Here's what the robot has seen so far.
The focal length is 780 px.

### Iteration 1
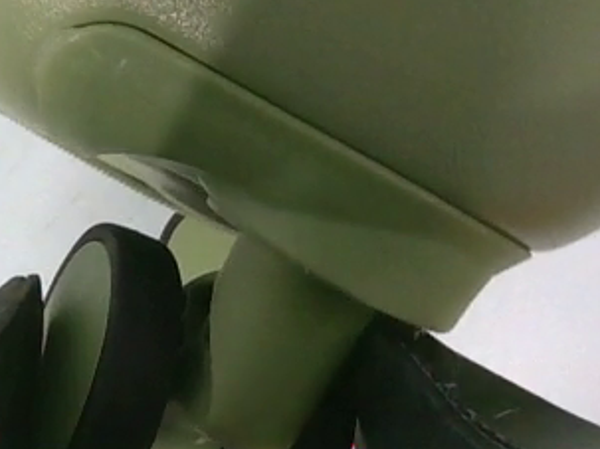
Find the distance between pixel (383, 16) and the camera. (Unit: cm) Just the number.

8.5


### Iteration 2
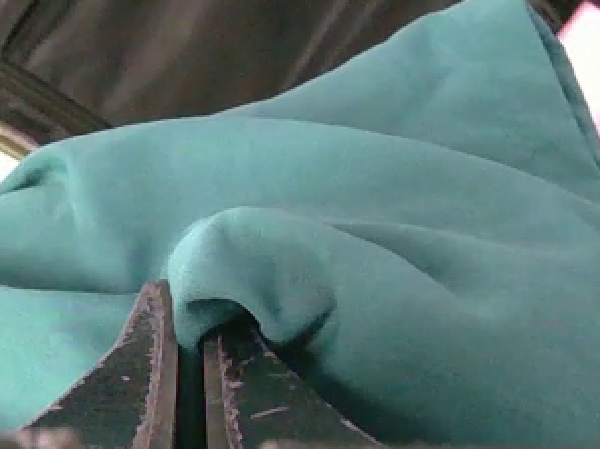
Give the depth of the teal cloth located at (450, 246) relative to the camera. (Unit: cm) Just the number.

14.2

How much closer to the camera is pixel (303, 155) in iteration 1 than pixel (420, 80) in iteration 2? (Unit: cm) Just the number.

10.3

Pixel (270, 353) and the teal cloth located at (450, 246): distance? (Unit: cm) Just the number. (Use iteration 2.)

4.9

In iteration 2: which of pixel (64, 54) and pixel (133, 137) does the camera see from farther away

pixel (64, 54)

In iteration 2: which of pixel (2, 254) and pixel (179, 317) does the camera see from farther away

pixel (2, 254)

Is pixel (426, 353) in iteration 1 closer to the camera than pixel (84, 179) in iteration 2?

Yes

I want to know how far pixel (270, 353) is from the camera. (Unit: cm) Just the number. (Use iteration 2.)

10.5

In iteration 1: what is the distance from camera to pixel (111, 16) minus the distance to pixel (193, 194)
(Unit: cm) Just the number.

-2.1

